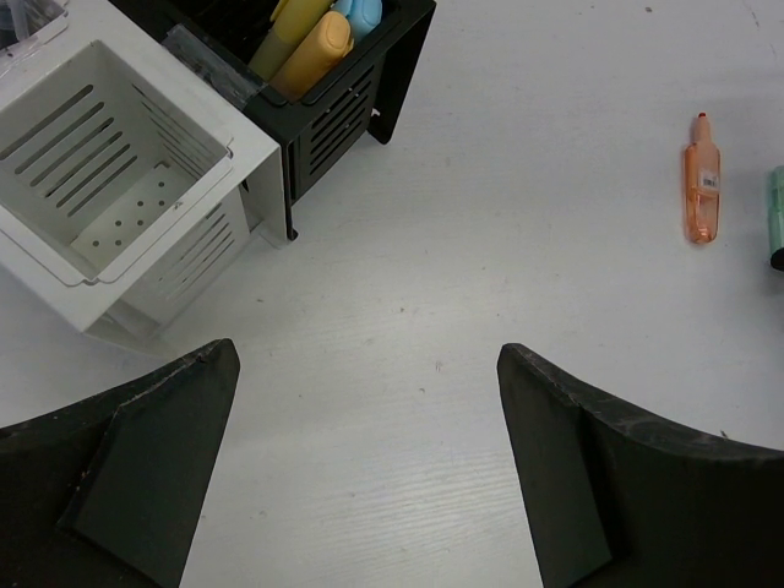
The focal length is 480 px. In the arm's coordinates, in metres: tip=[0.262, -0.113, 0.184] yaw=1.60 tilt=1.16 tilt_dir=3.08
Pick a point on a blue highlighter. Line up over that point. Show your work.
Blue highlighter: pixel (363, 21)
Where the gripper would land: (324, 390)
Offset right in the picture ≈ 0.002 m
Offset up in the picture ≈ 0.158 m
Picture right, in the arm's axes = (cos(yaw), sin(yaw)) = (cos(1.60), sin(1.60)) = (-0.029, 1.000)
Picture up, in the arm's axes = (-sin(yaw), cos(yaw)) = (-1.000, -0.029)
Move = offset right × picture right + offset up × picture up = 0.002 × (-0.029, 1.000) + 0.158 × (-1.000, -0.029) = (-0.158, -0.003) m
Goal = tip + move = (0.262, -0.113) + (-0.158, -0.003) = (0.104, -0.116) m
Distance to move = √((-0.158)² + (-0.003)²) = 0.158 m
Lined up before moving (within 0.02 m)? 0.158 ≥ 0.02, so no
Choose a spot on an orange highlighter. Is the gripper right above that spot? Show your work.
Orange highlighter: pixel (703, 158)
Where the gripper would land: (324, 390)
Offset right in the picture ≈ 0.296 m
Offset up in the picture ≈ 0.185 m
Picture right, in the arm's axes = (cos(yaw), sin(yaw)) = (cos(1.60), sin(1.60)) = (-0.029, 1.000)
Picture up, in the arm's axes = (-sin(yaw), cos(yaw)) = (-1.000, -0.029)
Move = offset right × picture right + offset up × picture up = 0.296 × (-0.029, 1.000) + 0.185 × (-1.000, -0.029) = (-0.194, 0.291) m
Goal = tip + move = (0.262, -0.113) + (-0.194, 0.291) = (0.068, 0.178) m
Distance to move = √((-0.194)² + 0.291²) = 0.350 m
Lined up (within 0.02 m)? 0.350 ≥ 0.02, so no
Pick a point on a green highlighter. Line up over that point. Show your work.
Green highlighter: pixel (777, 178)
Where the gripper would land: (324, 390)
Offset right in the picture ≈ 0.370 m
Offset up in the picture ≈ 0.177 m
Picture right, in the arm's axes = (cos(yaw), sin(yaw)) = (cos(1.60), sin(1.60)) = (-0.029, 1.000)
Picture up, in the arm's axes = (-sin(yaw), cos(yaw)) = (-1.000, -0.029)
Move = offset right × picture right + offset up × picture up = 0.370 × (-0.029, 1.000) + 0.177 × (-1.000, -0.029) = (-0.188, 0.365) m
Goal = tip + move = (0.262, -0.113) + (-0.188, 0.365) = (0.074, 0.252) m
Distance to move = √((-0.188)² + 0.365²) = 0.411 m
Lined up before moving (within 0.02 m)? 0.411 ≥ 0.02, so no
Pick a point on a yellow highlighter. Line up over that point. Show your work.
Yellow highlighter: pixel (327, 43)
Where the gripper would land: (324, 390)
Offset right in the picture ≈ -0.014 m
Offset up in the picture ≈ 0.141 m
Picture right, in the arm's axes = (cos(yaw), sin(yaw)) = (cos(1.60), sin(1.60)) = (-0.029, 1.000)
Picture up, in the arm's axes = (-sin(yaw), cos(yaw)) = (-1.000, -0.029)
Move = offset right × picture right + offset up × picture up = -0.014 × (-0.029, 1.000) + 0.141 × (-1.000, -0.029) = (-0.141, -0.018) m
Goal = tip + move = (0.262, -0.113) + (-0.141, -0.018) = (0.121, -0.131) m
Distance to move = √((-0.141)² + (-0.018)²) = 0.142 m
Lined up before moving (within 0.02 m)? 0.142 ≥ 0.02, so no
